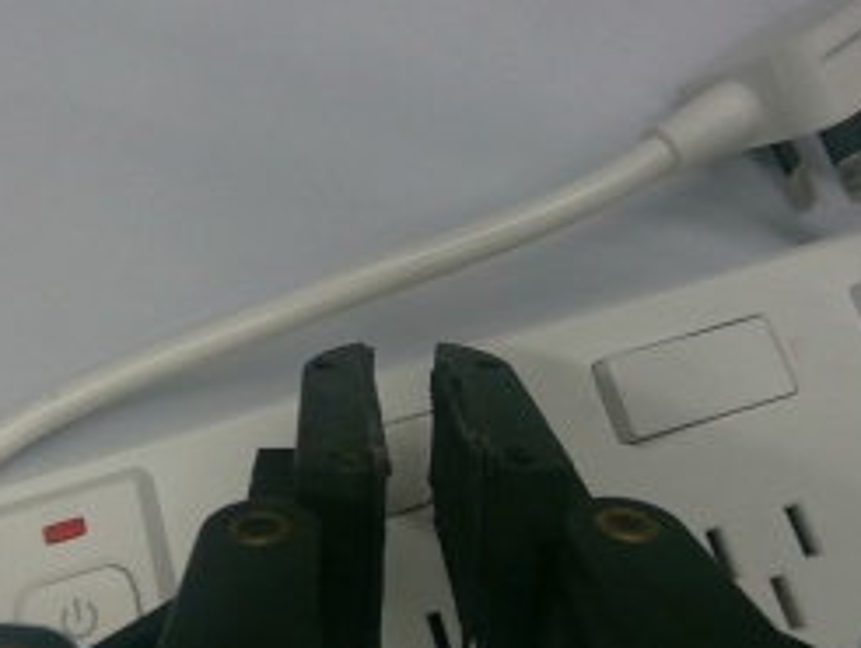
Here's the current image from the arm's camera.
Prompt: What is the longest measurement of the rocker switch located at <694, 376>? A rough figure will do. Tell me briefly.
Response: The span of the rocker switch located at <694, 376> along its longest direction is 1 inch.

Prompt: Quick one: is the rocker switch located at <694, 376> under 1 inch wide? True or false?
Response: true

Prompt: Guess how far the plug located at <827, 64> is from the lens. A rough figure will do. Tell me briefly.
Response: From where the picture was taken, the plug located at <827, 64> is about 5 inches away.

